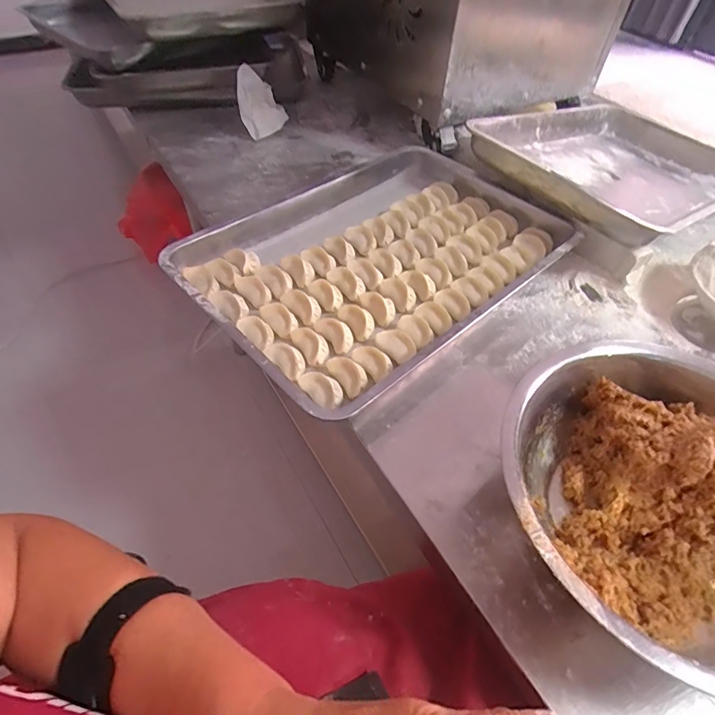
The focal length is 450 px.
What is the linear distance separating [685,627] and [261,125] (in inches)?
38.94

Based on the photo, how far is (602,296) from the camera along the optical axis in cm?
61.5

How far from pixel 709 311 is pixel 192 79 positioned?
88.7cm

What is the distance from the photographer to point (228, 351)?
1243mm

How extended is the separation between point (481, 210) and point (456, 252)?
124 mm

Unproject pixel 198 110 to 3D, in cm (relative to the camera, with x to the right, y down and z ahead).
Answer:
(-33.0, -51.4, 94.0)

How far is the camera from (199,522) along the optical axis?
139.4 cm

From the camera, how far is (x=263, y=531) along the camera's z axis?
1.333 m

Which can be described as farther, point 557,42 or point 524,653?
point 557,42

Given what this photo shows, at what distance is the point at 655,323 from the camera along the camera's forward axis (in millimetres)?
586

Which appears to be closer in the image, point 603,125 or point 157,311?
point 603,125

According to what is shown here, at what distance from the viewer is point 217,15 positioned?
2.439 feet

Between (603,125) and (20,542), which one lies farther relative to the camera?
(603,125)

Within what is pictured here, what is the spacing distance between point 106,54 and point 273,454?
38.38 inches

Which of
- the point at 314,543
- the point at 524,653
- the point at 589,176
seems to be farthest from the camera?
the point at 314,543

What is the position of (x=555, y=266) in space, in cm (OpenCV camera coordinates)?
(28.3, -13.0, 64.4)

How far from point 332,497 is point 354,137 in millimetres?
882

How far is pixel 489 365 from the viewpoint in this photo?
52.7 centimetres

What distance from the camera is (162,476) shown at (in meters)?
1.385

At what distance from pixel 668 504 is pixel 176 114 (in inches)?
41.21

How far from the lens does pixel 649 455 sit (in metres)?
0.368

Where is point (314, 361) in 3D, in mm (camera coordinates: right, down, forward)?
(-47, 5, 496)

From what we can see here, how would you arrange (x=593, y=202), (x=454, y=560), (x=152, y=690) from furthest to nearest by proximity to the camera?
(x=593, y=202) → (x=454, y=560) → (x=152, y=690)
